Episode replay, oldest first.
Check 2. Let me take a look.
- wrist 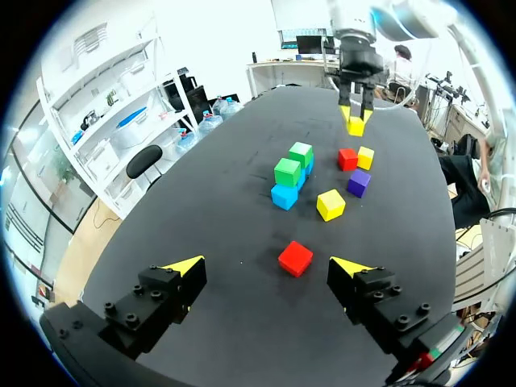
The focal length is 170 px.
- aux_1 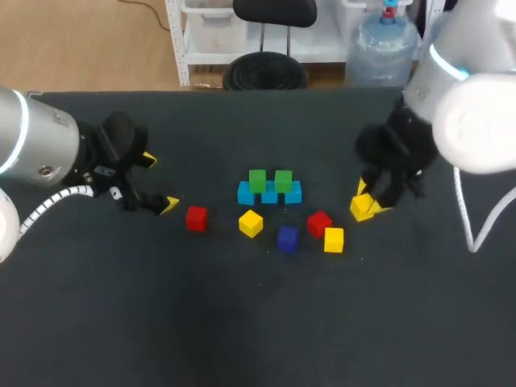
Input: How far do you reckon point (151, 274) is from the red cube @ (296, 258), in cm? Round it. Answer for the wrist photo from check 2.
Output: 16 centimetres
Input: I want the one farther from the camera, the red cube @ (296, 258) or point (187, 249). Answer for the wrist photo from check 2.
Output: point (187, 249)
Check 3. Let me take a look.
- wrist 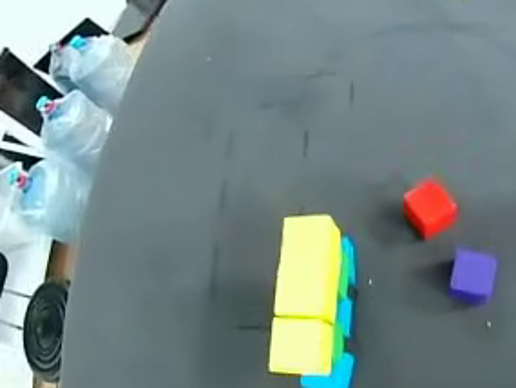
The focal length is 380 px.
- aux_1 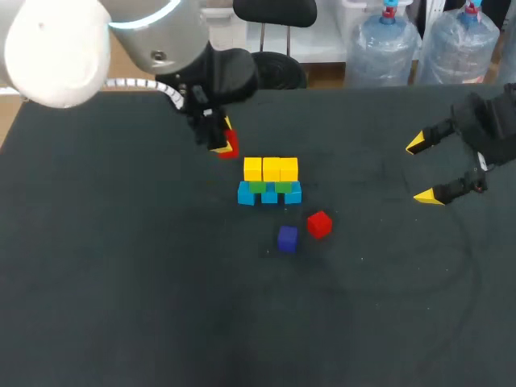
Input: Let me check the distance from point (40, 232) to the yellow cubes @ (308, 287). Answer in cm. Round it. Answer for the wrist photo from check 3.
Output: 143 centimetres
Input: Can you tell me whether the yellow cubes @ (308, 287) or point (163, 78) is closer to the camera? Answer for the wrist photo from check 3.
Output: the yellow cubes @ (308, 287)
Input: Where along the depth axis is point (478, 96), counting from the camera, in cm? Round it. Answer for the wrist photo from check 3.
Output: 33 centimetres
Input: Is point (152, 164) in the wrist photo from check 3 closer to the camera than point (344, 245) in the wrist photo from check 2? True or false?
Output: false
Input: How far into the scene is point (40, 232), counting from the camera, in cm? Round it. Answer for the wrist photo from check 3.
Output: 133 centimetres
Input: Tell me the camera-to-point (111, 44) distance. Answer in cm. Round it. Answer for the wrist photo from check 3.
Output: 158 centimetres
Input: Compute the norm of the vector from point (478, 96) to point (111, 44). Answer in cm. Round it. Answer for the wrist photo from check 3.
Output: 166 centimetres
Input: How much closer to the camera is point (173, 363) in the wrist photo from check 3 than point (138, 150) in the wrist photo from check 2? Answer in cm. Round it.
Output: 72 centimetres
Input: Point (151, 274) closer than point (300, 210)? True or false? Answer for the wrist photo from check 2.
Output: true
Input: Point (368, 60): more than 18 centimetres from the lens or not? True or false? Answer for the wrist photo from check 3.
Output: true
